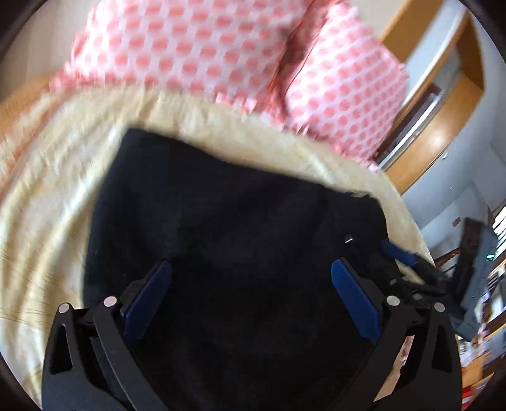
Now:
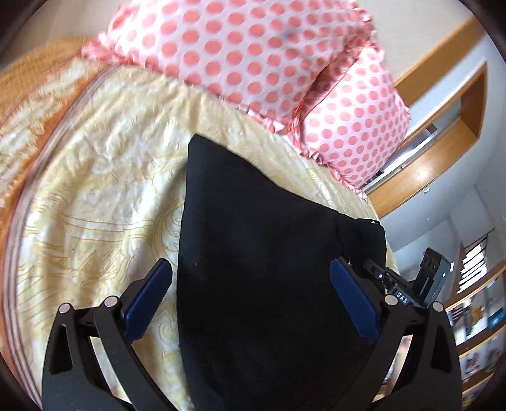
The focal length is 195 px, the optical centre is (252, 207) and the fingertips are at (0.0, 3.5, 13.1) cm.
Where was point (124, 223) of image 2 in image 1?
[59, 221]
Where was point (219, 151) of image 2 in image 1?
[156, 141]
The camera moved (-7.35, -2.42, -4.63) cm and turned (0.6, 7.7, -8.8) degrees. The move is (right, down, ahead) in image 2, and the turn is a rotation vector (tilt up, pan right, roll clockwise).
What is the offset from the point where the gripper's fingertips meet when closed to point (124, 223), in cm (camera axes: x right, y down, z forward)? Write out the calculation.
In image 1: (59, 221)
Lens distortion: too large to triangulate
Estimated depth ≈ 12.1 cm
Right of the camera ≈ -9.4 cm
Down from the camera ≈ 1.2 cm
Offset = (right, down, depth) − fingertips = (-9.4, 1.2, 12.1) − (0.0, 3.5, 13.1) = (-9.4, -2.3, -1.0) cm
Would the fingertips close on that exact spot? no
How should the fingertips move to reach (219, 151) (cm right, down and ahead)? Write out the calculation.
In image 1: (156, 141)
Lens distortion: too large to triangulate
Estimated depth ≈ 18.6 cm
Right of the camera ≈ -3.3 cm
Down from the camera ≈ -5.5 cm
Offset = (right, down, depth) − fingertips = (-3.3, -5.5, 18.6) − (0.0, 3.5, 13.1) = (-3.3, -9.0, 5.5) cm
Would the fingertips close on that exact spot? no
